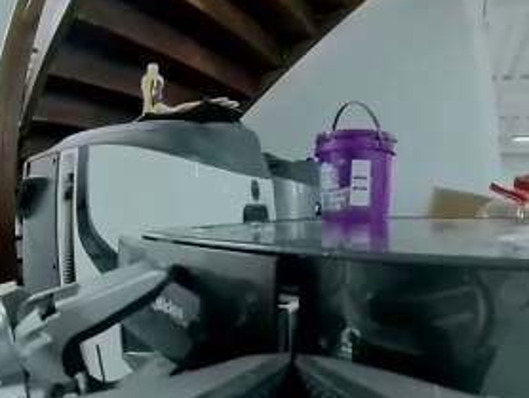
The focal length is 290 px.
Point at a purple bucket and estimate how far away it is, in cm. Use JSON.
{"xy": [356, 157], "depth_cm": 51.5}
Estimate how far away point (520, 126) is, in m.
4.174
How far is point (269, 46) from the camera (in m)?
1.585
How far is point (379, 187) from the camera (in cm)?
52.8
